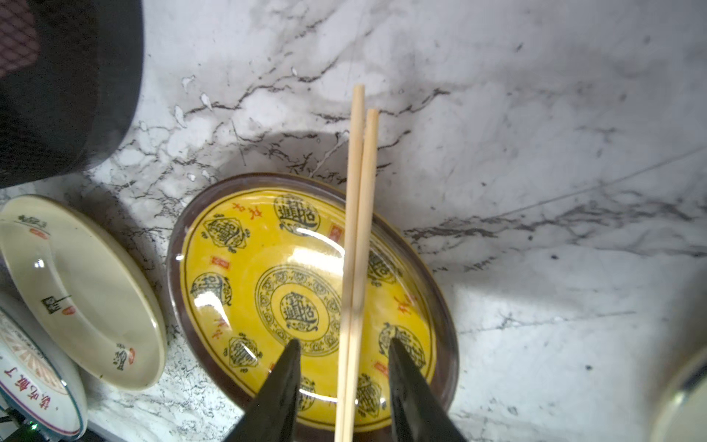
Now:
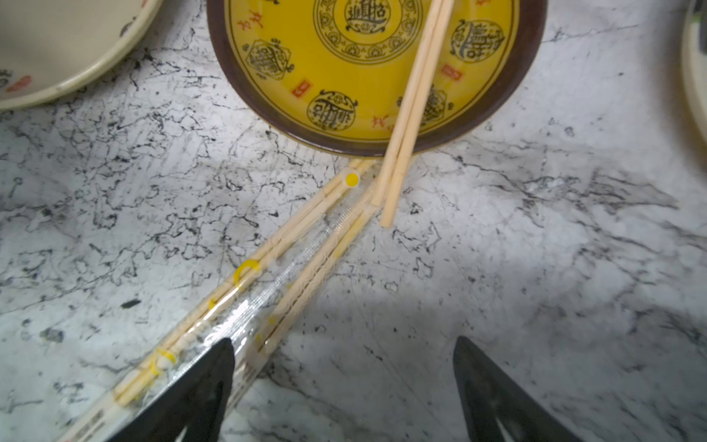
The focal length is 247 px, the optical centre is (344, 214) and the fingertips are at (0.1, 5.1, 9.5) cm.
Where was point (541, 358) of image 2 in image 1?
out of view
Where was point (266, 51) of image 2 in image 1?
[239, 344]
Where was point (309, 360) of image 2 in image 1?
out of view
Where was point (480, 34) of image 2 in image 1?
[406, 341]
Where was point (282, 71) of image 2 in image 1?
[256, 358]
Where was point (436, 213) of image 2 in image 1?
out of view
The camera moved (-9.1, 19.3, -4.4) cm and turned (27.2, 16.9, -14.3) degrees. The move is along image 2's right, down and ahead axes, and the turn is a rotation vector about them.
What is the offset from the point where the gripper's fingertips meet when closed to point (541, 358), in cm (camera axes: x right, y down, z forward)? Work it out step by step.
Match in image 1: out of view, so can't triangulate
Depth by eye ≈ 10.8 cm
Right of the camera ≈ 8.6 cm
Down from the camera ≈ 5.9 cm
Offset = (right, down, depth) − fingertips = (8.6, 5.9, 10.8) − (0.1, 5.1, 9.5) = (8.5, 0.8, 1.3) cm
Is that point where the fingertips would close? no
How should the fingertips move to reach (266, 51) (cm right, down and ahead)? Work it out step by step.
Match in image 1: (239, 344)
Lens distortion: small
Corrected for the turn = (239, 344) rotated by (-27.2, -16.9, 14.3) degrees = (-58, 575)
Shift in y = 575 − 51 = 524 px
Pixels from centre = 575 − 214 = 361 px
Depth = (focal length × move down − pixels from centre × move ahead) ÷ shift = (247 × 19.3 − 361 × (-4.4)) ÷ 524 = (4767.1 − (-1588.4)) ÷ 524 = 6355.5 ÷ 524 = 12.1 cm
Right of the camera ≈ -3.8 cm
Down from the camera ≈ -7.5 cm
Offset = (right, down, depth) − fingertips = (-3.8, -7.5, 12.1) − (0.1, 5.1, 9.5) = (-3.9, -12.6, 2.6) cm
Is that point where the fingertips would close? no
